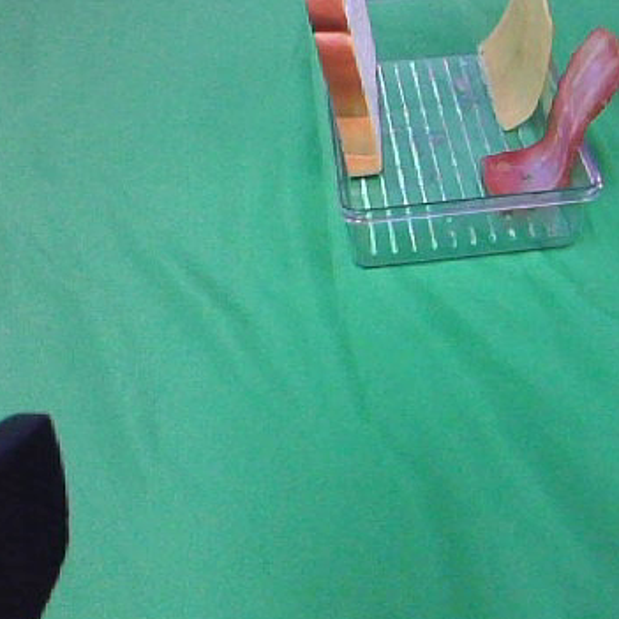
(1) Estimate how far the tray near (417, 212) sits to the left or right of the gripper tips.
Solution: Right 0.3 inches.
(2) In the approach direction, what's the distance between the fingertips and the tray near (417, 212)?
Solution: 12.4 inches.
